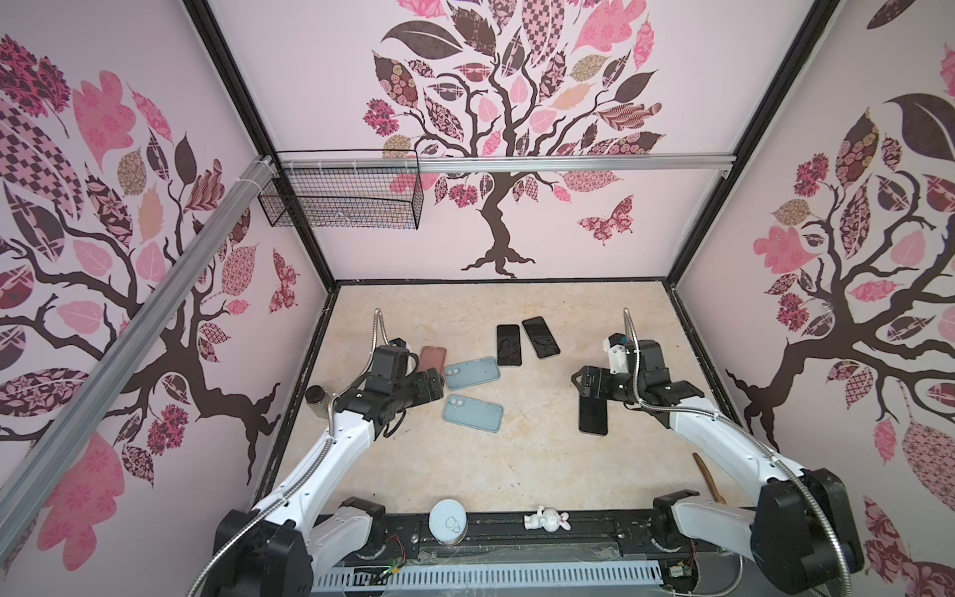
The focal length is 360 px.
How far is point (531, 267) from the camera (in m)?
1.25
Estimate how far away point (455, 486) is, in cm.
82.3
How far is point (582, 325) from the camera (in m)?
1.12
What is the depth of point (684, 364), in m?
1.03
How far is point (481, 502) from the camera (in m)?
0.80
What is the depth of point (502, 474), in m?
0.84
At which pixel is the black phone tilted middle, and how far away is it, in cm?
(539, 334), 108.3 cm
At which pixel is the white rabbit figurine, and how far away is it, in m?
(548, 519), 0.746 m
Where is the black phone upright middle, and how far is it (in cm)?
(508, 336), 109.2 cm
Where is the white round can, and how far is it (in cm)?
(448, 523), 72.1 cm
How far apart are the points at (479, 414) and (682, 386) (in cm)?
49.0
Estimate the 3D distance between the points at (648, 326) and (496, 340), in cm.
47.6
